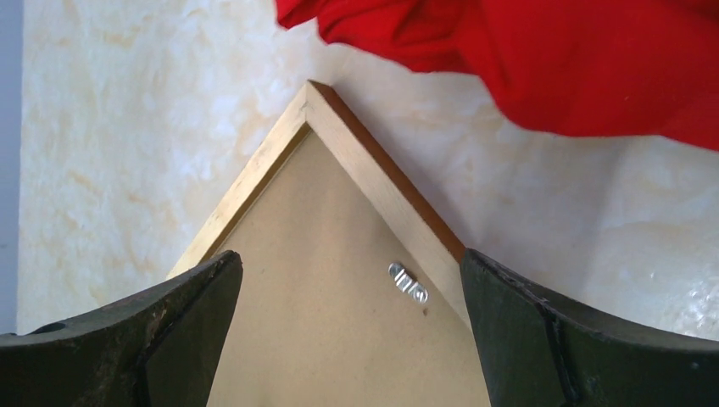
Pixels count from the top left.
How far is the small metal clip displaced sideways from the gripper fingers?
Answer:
right: 2.7 cm
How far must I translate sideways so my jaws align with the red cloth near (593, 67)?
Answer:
right: 7.7 cm
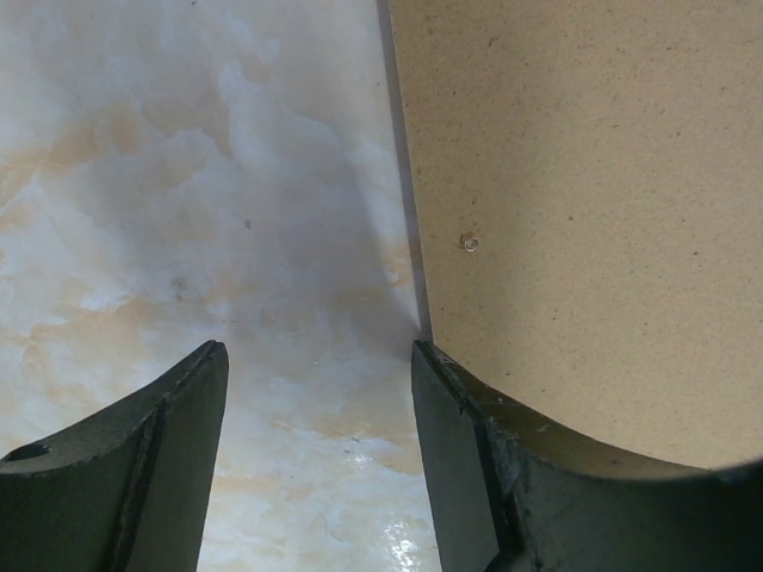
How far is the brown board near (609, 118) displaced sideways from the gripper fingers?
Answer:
right: 6.5 cm
